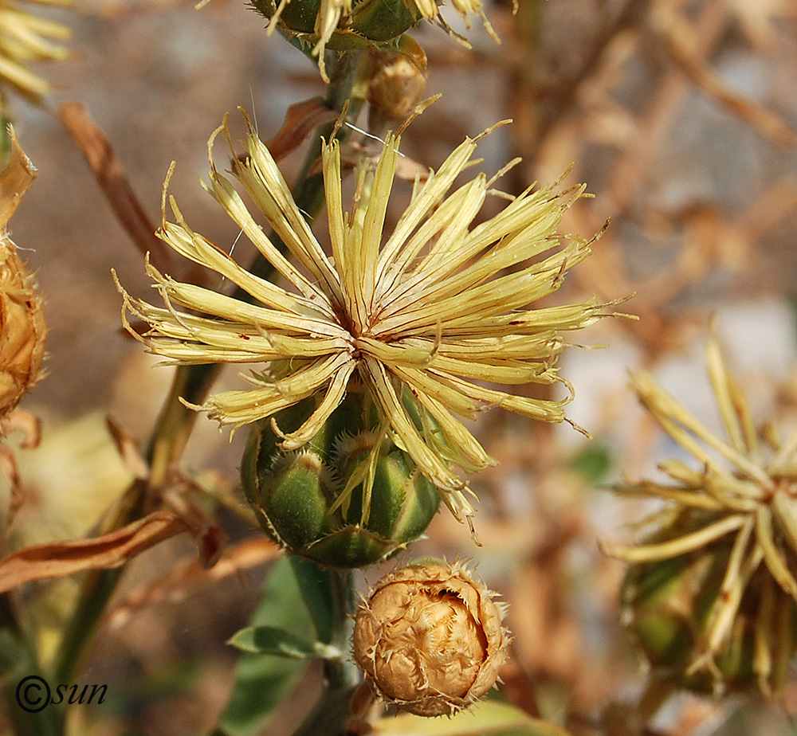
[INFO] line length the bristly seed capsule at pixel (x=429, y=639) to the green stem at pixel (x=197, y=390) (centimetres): 3
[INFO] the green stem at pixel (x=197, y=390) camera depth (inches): 4
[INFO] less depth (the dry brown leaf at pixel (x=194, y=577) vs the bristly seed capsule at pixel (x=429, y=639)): bristly seed capsule
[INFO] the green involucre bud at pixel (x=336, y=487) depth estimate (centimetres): 9
